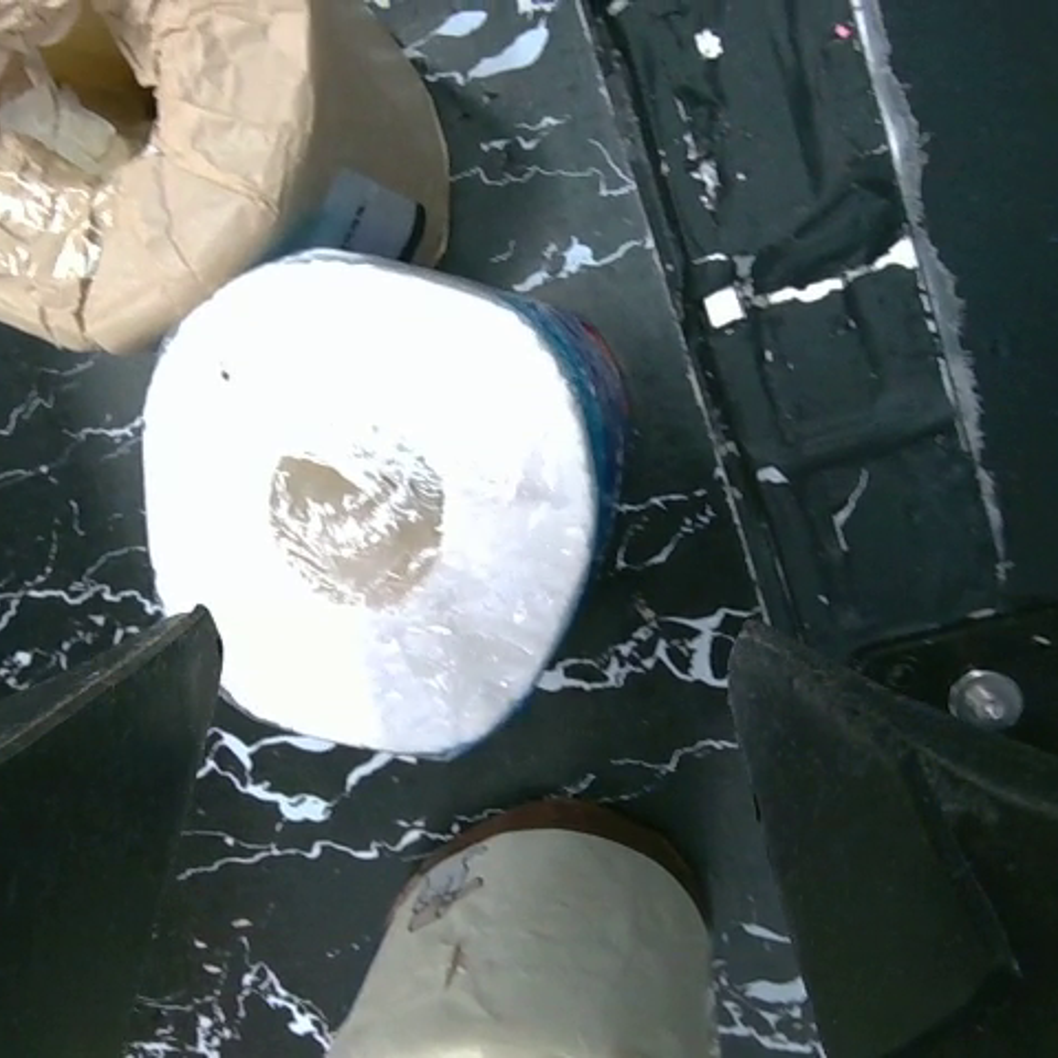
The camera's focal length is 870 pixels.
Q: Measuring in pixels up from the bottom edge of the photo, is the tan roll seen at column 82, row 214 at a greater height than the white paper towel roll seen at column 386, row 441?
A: Yes.
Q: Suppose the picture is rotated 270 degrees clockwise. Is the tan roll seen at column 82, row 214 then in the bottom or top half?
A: Bottom.
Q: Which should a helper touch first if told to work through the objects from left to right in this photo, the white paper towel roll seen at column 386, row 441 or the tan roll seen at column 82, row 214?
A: The tan roll.
